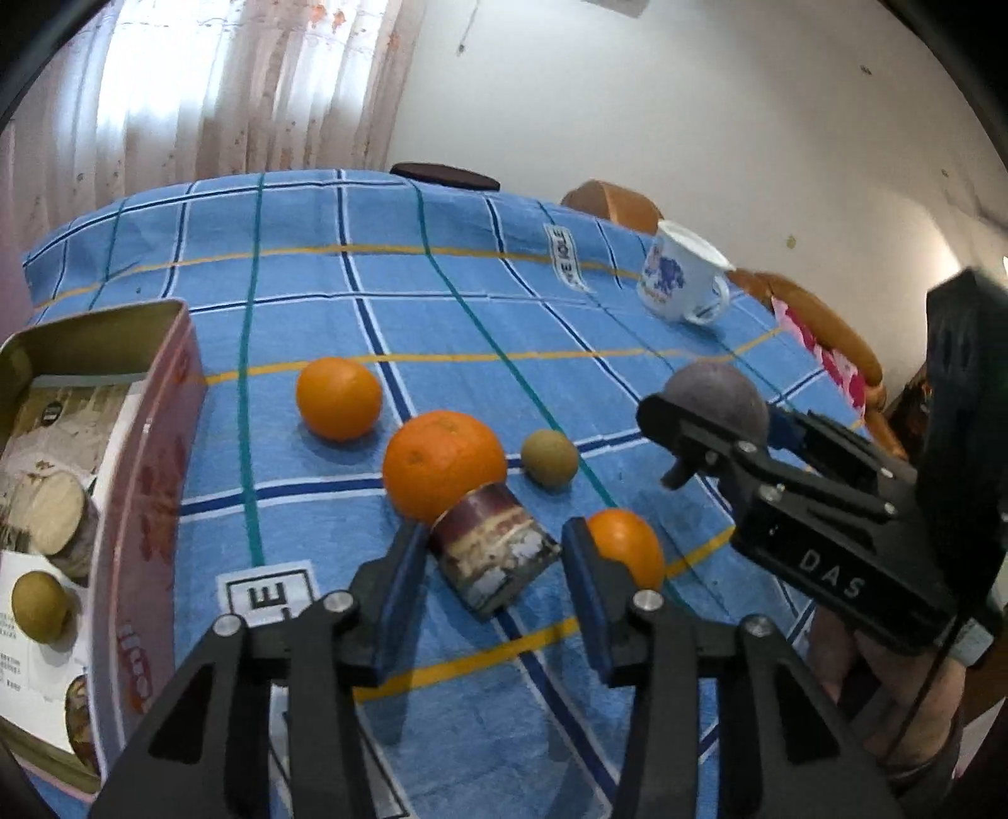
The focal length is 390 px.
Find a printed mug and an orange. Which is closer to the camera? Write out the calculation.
Printed mug: at (684, 266), depth ≈ 35.1 cm
Orange: at (442, 453), depth ≈ 13.1 cm
Compare the depths: 13.1 < 35.1
Answer: orange
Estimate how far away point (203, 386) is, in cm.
15.1
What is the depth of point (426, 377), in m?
0.205
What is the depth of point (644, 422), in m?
0.141
